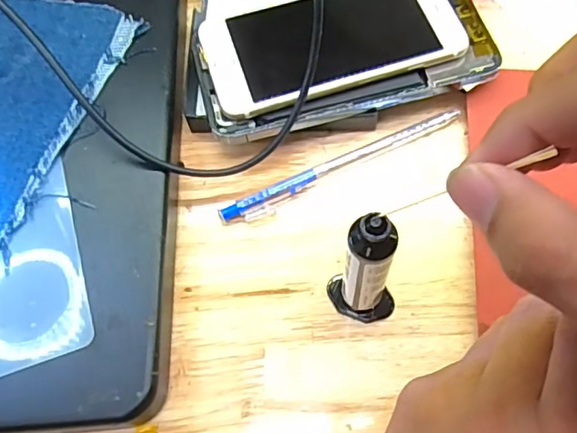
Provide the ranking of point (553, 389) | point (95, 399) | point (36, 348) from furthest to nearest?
point (36, 348), point (95, 399), point (553, 389)

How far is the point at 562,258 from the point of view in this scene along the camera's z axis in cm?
11.7

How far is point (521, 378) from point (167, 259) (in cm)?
16.6

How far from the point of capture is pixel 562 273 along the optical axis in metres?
0.117

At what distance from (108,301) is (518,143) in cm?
18.7

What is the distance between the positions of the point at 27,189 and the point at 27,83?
0.061 meters

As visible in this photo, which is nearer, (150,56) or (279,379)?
(279,379)

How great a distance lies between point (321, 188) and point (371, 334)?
0.260ft

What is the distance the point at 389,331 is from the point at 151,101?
16.7cm

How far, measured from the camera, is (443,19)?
28.6 cm

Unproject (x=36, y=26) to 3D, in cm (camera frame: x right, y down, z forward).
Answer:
(-13.3, -10.2, 30.4)

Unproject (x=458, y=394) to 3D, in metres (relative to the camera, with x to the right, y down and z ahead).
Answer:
(0.058, 0.061, 0.181)

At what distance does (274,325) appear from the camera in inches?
10.23

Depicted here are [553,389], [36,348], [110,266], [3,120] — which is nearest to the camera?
[553,389]

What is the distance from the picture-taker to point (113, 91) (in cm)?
29.2

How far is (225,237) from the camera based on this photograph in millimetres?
282

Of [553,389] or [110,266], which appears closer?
[553,389]

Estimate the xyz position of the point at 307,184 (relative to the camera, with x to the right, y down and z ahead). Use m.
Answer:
(0.011, -0.017, 0.285)

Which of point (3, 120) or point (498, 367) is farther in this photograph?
point (3, 120)

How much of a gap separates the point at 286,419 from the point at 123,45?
0.688 feet

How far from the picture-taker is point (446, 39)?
28.1 cm

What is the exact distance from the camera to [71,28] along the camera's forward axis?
30.5 cm

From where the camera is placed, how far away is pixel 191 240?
28.2 centimetres
